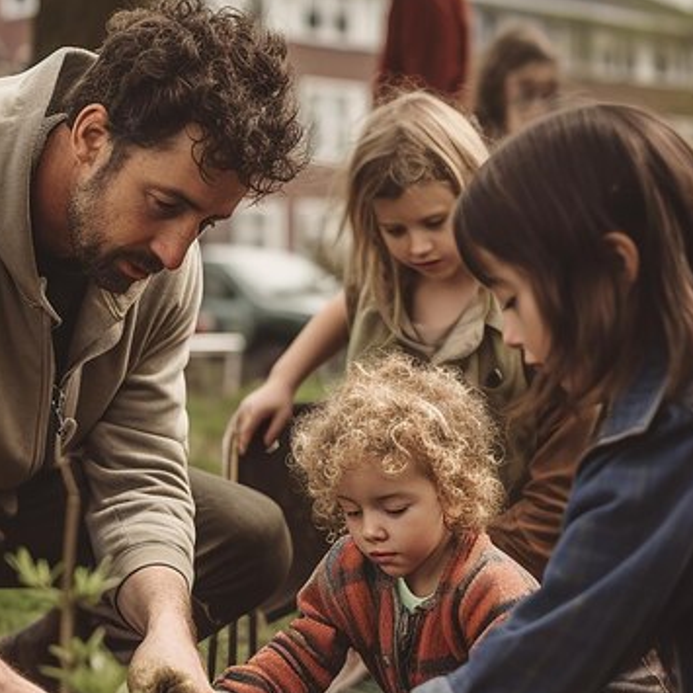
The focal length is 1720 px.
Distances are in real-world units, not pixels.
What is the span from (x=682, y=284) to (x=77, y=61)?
5.38ft

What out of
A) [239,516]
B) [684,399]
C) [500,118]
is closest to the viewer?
[684,399]

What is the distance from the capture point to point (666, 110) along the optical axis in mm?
40625

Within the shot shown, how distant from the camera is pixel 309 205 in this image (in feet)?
151

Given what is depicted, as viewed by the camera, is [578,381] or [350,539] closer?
[578,381]

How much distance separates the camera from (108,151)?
3233 millimetres

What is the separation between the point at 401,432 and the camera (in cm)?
316

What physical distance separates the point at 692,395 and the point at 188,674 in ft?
3.57

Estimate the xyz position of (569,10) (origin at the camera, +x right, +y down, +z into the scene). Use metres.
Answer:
(6.46, -9.76, 51.11)

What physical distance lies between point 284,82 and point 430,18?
11.4 ft

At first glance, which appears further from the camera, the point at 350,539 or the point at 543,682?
the point at 350,539

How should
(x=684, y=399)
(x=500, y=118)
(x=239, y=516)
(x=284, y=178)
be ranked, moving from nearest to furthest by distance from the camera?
(x=684, y=399) → (x=284, y=178) → (x=239, y=516) → (x=500, y=118)

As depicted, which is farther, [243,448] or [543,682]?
[243,448]

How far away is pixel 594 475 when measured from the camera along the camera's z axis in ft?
7.62

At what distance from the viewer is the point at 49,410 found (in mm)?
3579

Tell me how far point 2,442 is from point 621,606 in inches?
66.6

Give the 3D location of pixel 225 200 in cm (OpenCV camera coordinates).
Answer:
(-23, -27, 323)

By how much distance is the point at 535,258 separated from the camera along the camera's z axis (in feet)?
7.74

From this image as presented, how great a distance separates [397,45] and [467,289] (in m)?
2.73

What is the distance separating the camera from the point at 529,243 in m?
2.36

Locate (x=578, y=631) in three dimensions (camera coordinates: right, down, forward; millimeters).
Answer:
(304, 373, 2257)

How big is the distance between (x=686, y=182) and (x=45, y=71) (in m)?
1.54

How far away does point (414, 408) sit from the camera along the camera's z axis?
3.19 metres
